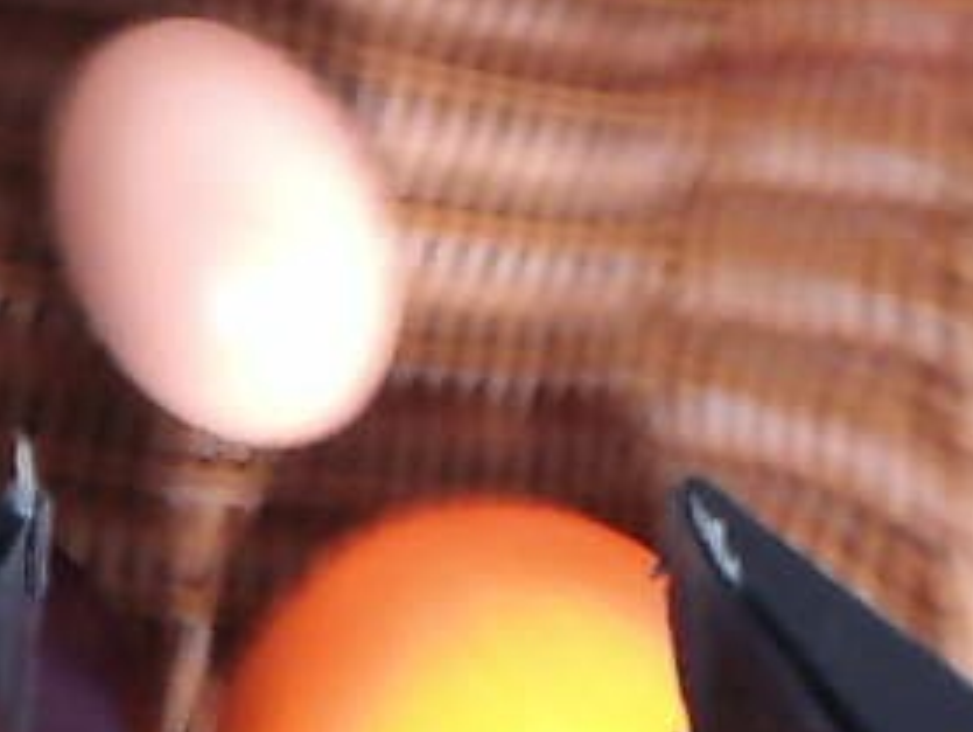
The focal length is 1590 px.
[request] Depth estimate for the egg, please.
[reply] I'd estimate 20.6 cm.
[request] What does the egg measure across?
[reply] It measures about 4.4 cm.
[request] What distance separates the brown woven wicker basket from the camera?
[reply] Its depth is about 25.7 cm.
